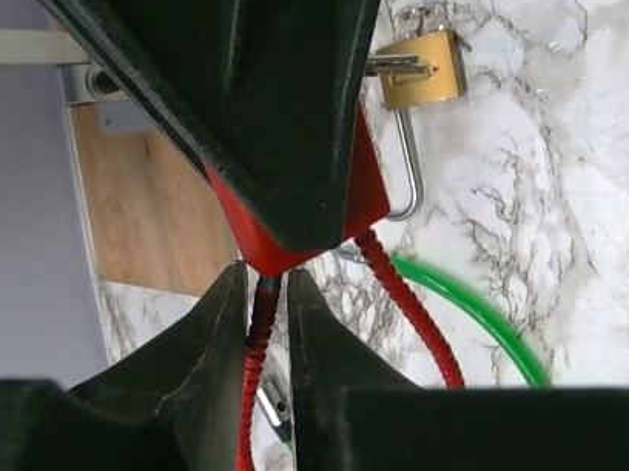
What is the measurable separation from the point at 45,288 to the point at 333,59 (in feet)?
2.222

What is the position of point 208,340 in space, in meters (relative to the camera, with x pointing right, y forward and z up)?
(-0.017, 0.097, -0.017)

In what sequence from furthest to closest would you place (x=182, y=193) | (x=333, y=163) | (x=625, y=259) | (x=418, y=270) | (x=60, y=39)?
(x=182, y=193), (x=60, y=39), (x=418, y=270), (x=625, y=259), (x=333, y=163)

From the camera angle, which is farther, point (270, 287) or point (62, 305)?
point (62, 305)

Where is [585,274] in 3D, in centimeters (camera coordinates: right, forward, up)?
(17.4, 39.4, -2.5)

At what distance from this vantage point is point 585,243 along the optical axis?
0.389m

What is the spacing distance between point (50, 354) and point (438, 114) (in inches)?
21.32

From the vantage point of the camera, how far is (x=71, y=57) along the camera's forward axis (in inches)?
20.72

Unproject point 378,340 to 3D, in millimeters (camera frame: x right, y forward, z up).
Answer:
(52, 506, -87)

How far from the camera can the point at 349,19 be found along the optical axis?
0.105 meters

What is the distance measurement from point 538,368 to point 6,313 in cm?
55.1

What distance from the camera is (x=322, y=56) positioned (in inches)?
4.21

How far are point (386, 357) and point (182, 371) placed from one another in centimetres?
43.6

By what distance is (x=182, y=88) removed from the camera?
0.099 meters

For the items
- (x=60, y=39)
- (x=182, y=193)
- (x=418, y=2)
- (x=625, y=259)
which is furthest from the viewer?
(x=182, y=193)

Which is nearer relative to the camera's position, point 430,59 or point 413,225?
point 430,59

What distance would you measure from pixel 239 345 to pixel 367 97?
1.145 feet

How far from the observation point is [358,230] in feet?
0.419

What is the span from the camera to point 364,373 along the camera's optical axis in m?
0.084

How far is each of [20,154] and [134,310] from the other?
0.712 feet

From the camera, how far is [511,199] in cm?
41.0

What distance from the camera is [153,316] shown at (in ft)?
2.244
